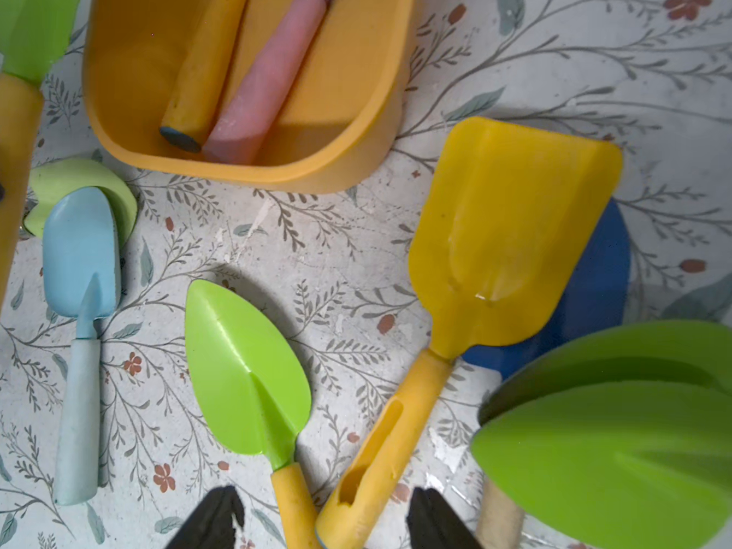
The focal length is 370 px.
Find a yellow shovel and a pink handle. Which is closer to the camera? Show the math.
Yellow shovel: pixel (523, 187), depth ≈ 16.0 cm
Pink handle: pixel (249, 114), depth ≈ 19.6 cm
Compare the depths: 16.0 < 19.6
Answer: yellow shovel
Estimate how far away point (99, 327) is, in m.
0.274
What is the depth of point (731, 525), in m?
0.150
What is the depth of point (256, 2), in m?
0.230
